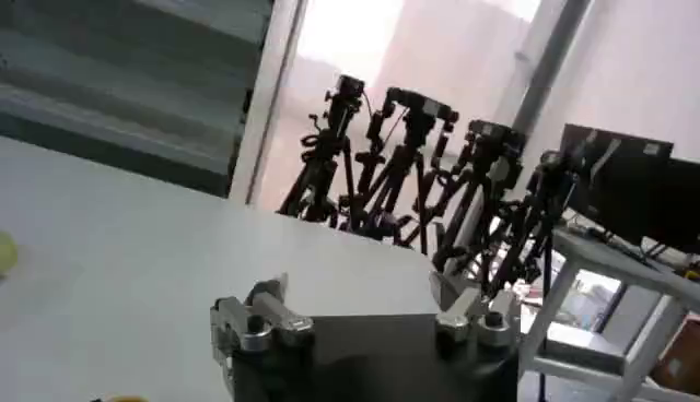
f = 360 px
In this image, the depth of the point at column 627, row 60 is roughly 1.61 meters.
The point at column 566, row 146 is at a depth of 1.65 meters.
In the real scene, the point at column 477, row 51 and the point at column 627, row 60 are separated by 0.70 meters, point to point.
